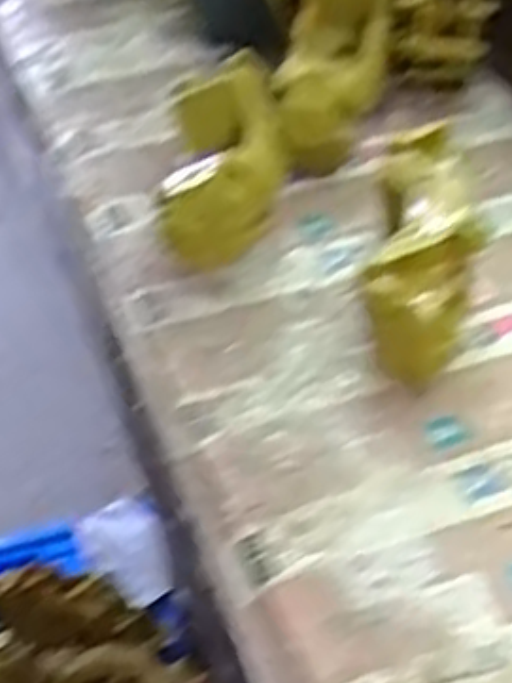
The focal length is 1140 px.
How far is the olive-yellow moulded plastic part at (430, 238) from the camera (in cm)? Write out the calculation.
Edges: (448, 122), (398, 381)
Real span ≈ 13.6 cm
Apparent span = √((448 − 398)² + (381 − 122)²) = 264 px
Depth = focal length × real span ÷ apparent span = 1140 × 13.6 ÷ 264 = 58.7 cm
